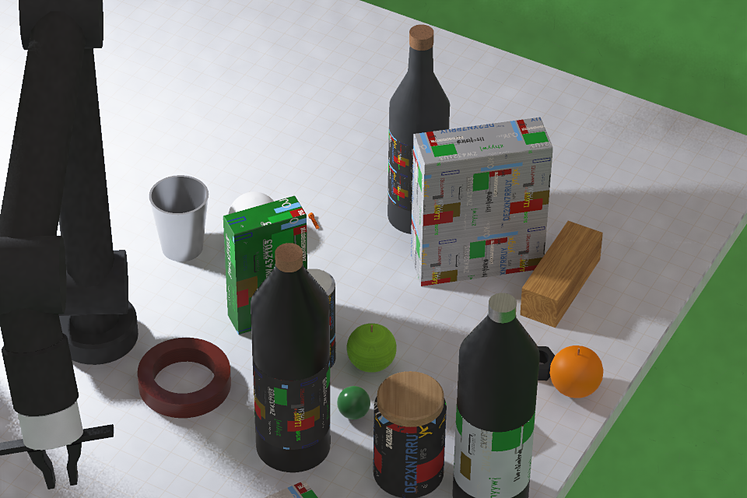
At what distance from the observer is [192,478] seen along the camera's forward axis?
2741 mm

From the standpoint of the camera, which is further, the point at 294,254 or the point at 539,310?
the point at 539,310

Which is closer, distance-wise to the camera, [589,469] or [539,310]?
[539,310]

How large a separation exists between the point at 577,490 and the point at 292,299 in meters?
1.172

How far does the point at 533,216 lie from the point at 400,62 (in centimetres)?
46.1

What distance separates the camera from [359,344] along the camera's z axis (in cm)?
283.3

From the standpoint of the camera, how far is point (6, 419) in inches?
110.50

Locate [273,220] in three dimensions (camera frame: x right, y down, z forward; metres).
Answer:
(-0.119, -0.034, 2.814)

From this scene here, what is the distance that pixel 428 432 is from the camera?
2644 millimetres

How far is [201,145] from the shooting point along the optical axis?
124.92 inches

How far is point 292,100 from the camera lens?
3242 mm

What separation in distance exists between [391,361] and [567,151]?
48.1cm

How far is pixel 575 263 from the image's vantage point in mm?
2942

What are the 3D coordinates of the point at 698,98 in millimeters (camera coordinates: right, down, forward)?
(596, -276, 4327)

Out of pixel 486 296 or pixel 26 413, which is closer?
pixel 26 413

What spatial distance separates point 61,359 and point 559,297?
77.7 cm

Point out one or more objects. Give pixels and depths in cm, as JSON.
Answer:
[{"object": "cup", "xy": [180, 215], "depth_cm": 293.8}, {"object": "jar", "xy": [409, 434], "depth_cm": 263.9}]

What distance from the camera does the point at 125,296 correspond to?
2823 mm
